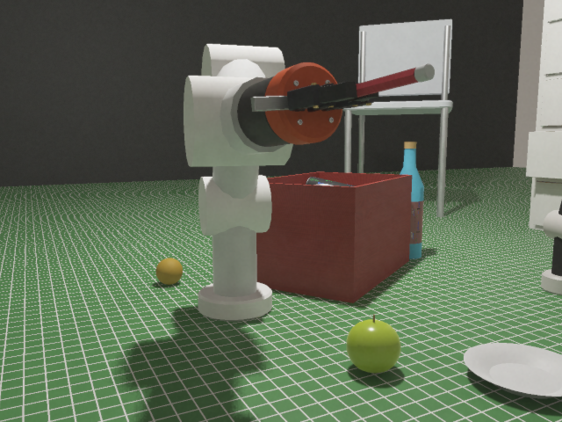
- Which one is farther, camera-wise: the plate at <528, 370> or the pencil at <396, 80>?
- The plate.
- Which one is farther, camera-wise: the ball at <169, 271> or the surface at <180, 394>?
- The ball at <169, 271>.
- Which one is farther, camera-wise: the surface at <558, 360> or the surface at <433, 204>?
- The surface at <433, 204>.
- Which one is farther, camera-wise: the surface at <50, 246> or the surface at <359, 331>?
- The surface at <50, 246>.
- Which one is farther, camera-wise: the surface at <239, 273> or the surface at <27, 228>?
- The surface at <27, 228>.
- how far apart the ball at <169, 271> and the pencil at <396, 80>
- 0.780 m.
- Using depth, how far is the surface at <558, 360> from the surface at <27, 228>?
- 1.685 m.
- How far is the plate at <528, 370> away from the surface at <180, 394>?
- 0.450 m.
